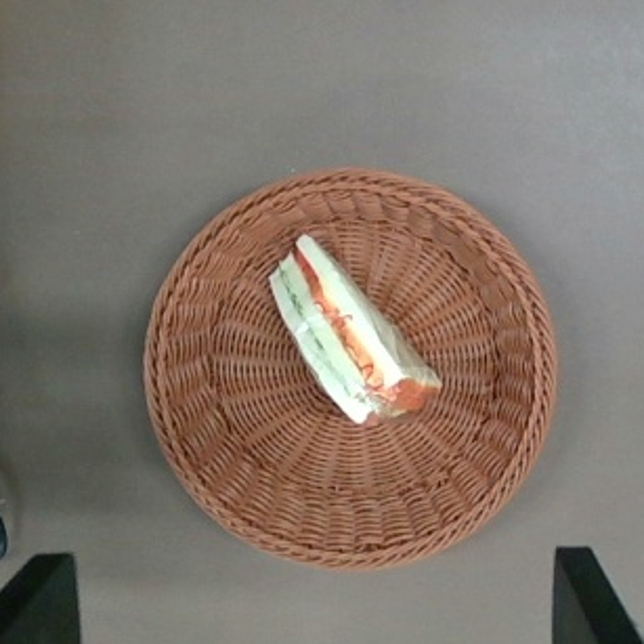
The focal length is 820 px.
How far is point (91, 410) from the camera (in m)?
0.637
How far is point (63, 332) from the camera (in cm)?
62.8
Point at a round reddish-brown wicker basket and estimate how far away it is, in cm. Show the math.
Location: (196, 403)
Opposite edges: (150, 410), (553, 329)
Apparent size = sqrt((553 - 150)**2 + (410 - 329)**2) = 411 px
Actual size ~ 29.2 cm
Distance from the camera = focal length * actual size / apparent size = 820 * 29.2 / 411 = 58.3 cm
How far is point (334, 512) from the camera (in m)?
0.625
